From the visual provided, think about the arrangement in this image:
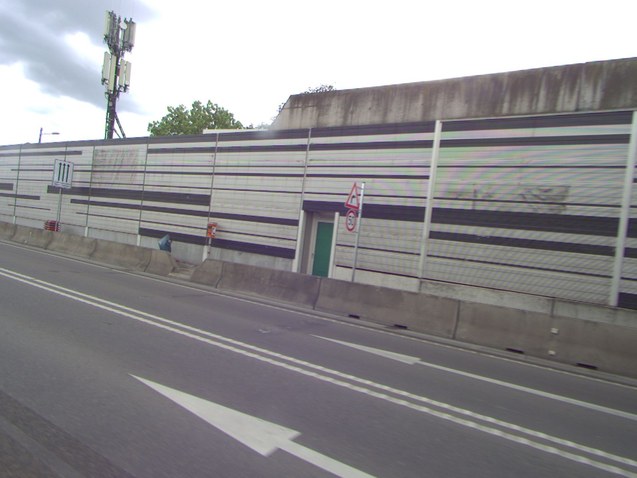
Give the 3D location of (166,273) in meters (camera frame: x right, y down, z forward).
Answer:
(-5.19, 1.15, 13.21)

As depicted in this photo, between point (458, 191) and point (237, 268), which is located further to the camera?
point (237, 268)

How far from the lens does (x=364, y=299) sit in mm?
9750

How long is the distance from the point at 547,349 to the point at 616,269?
2.49 metres

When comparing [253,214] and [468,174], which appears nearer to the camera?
[468,174]

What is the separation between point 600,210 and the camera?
8.67 metres

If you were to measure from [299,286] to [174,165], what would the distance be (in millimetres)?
8176

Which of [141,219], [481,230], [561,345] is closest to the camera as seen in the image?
[561,345]

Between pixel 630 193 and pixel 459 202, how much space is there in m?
3.38

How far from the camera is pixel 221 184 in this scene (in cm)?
1418

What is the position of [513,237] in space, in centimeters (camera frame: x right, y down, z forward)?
(460, -4, 943)

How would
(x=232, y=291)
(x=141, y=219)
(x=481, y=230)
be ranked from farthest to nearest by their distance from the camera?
(x=141, y=219)
(x=232, y=291)
(x=481, y=230)

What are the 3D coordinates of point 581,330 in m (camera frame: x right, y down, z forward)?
(4.99, 1.68, 7.57)

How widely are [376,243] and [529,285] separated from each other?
386cm

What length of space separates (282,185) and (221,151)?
3076 millimetres

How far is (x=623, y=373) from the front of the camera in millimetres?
7048

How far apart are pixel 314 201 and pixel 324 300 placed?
330cm

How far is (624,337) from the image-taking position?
7.26m

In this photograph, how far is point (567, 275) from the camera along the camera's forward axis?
8916 millimetres

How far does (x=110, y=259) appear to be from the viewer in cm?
1488

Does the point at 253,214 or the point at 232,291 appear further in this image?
the point at 253,214

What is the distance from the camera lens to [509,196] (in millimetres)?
9562

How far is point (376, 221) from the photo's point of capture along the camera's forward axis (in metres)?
11.1
